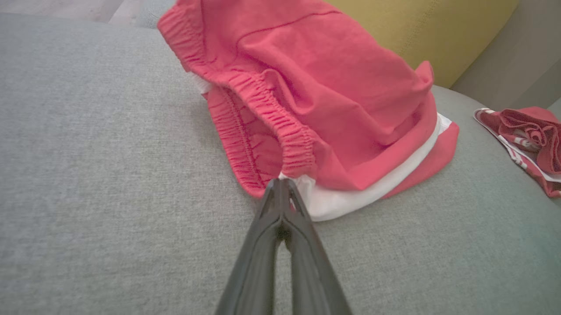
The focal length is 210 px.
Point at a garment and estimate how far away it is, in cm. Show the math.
Pixel: (333, 100)
Opposite edges: (218, 133), (382, 47)
Size in pixels = sqrt((382 - 218)^2 + (133 - 47)^2) = 185 px
Actual size: about 12.1 cm
Depth = focal length * actual size / size in pixels = 210 * 12.1 / 185 = 13.7 cm
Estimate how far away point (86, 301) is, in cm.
8.6
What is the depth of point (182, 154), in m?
0.143
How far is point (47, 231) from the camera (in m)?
0.096
